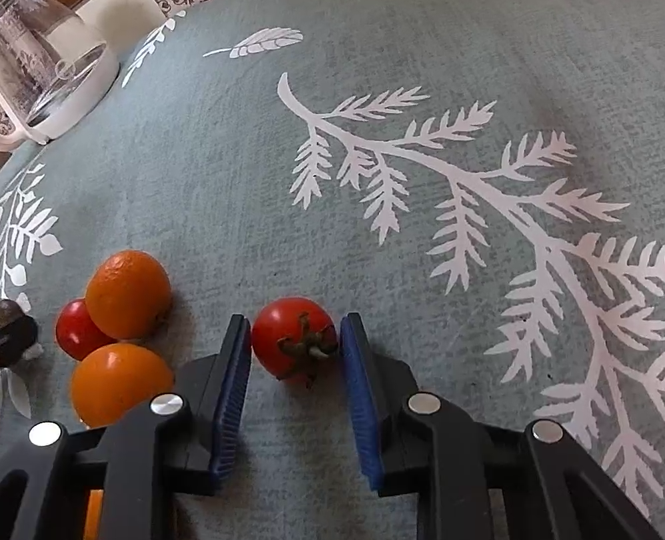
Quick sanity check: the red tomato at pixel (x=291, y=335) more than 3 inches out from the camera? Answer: Yes.
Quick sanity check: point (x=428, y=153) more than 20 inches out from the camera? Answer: No.
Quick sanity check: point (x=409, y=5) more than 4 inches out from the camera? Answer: Yes.
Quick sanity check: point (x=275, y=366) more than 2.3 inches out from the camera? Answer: Yes.
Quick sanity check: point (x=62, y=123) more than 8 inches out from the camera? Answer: Yes.
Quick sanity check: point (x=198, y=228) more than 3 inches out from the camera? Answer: Yes.
